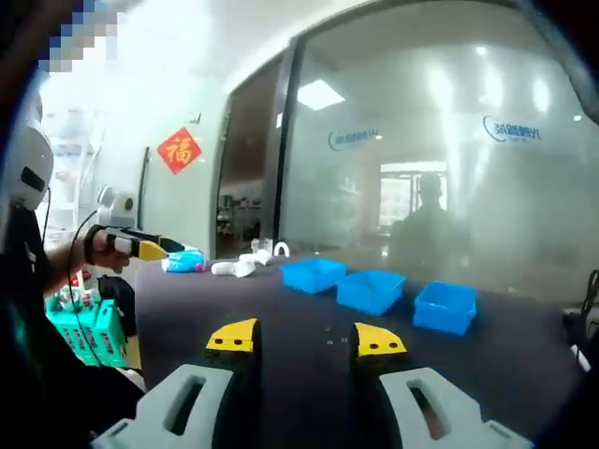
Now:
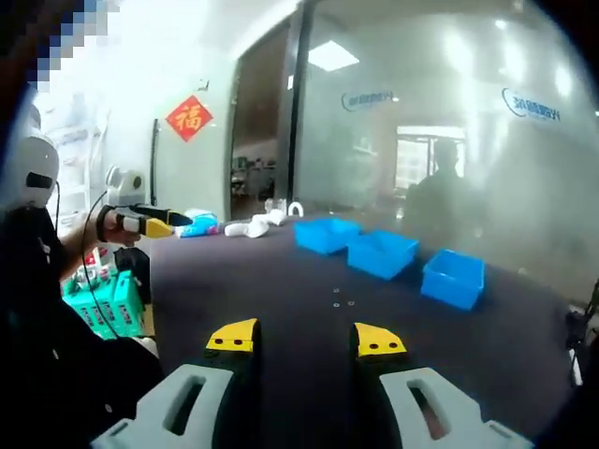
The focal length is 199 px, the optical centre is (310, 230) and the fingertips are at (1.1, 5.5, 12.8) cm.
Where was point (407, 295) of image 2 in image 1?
[399, 327]
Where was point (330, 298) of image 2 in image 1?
[323, 336]
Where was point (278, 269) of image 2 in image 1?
[267, 309]
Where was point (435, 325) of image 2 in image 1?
[431, 353]
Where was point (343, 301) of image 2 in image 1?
[335, 338]
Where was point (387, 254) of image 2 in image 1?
[376, 291]
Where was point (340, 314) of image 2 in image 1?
[334, 350]
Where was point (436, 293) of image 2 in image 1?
[429, 323]
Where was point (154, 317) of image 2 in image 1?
[140, 347]
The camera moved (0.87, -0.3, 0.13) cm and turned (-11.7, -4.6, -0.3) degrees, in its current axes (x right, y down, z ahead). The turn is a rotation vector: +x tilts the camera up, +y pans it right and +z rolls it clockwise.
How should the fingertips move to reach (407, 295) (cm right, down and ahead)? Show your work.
In image 1: (399, 327)
Lens distortion: too large to triangulate
Depth by eye: about 30.5 cm
Right of the camera: about 17.0 cm
Down from the camera: about 11.3 cm
From the fingertips = (right, down, depth) - fingertips = (17.0, 11.3, 30.5) - (1.1, 5.5, 12.8) = (15.9, 5.8, 17.7) cm
Would the fingertips close on that exact spot? no
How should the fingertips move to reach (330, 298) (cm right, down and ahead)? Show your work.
In image 1: (323, 336)
Lens distortion: small
Without the rotation = (323, 336) rotated by (11.7, 4.6, 0.3) degrees = (337, 289)
Disparity in y = 289 - 298 = -9 px, too small to triangulate
Depth by eye: about 29.8 cm
Right of the camera: about 3.3 cm
Down from the camera: about 10.7 cm
From the fingertips = (right, down, depth) - fingertips = (3.3, 10.7, 29.8) - (1.1, 5.5, 12.8) = (2.2, 5.2, 17.0) cm
Would the fingertips close on that exact spot? no
